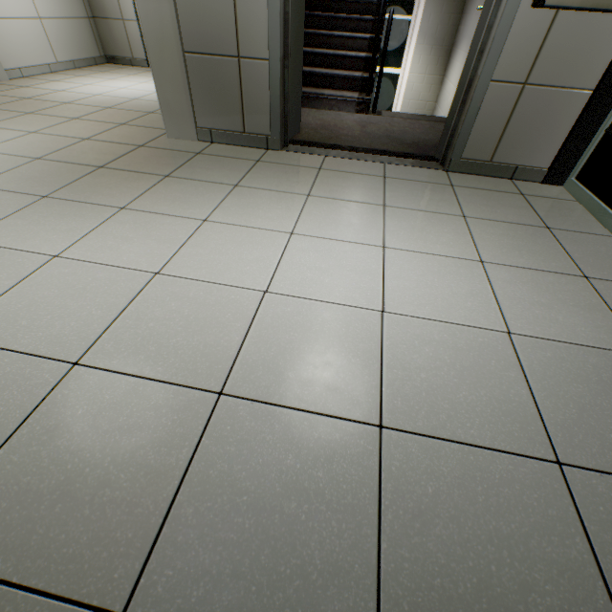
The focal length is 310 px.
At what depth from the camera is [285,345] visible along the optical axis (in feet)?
3.65

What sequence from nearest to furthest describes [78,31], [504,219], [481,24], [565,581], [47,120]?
1. [565,581]
2. [504,219]
3. [481,24]
4. [47,120]
5. [78,31]

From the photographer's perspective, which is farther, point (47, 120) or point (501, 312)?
point (47, 120)

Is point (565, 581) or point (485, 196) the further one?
point (485, 196)

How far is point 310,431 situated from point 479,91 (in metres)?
2.52

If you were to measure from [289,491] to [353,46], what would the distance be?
16.9 ft

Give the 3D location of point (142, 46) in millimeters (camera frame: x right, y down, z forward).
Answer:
(-2808, -4471, 5270)

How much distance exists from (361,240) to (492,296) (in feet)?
2.25

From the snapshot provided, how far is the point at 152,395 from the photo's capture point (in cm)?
94

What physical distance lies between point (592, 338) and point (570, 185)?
171 centimetres

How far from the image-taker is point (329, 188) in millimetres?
2127

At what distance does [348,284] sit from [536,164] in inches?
83.1

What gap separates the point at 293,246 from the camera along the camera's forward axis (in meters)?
1.58

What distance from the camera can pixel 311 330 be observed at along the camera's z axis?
117cm

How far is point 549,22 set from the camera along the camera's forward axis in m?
1.85

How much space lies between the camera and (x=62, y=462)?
31.3 inches

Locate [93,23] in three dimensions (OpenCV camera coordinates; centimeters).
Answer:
(-358, -475, 515)

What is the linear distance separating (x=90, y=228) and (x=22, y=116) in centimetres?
255

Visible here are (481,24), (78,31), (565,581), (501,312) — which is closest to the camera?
(565,581)

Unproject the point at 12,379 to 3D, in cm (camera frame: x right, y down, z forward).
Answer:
(-92, 23, 96)

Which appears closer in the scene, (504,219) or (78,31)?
(504,219)

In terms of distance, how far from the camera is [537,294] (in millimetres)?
1410

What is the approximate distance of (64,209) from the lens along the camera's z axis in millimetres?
1724
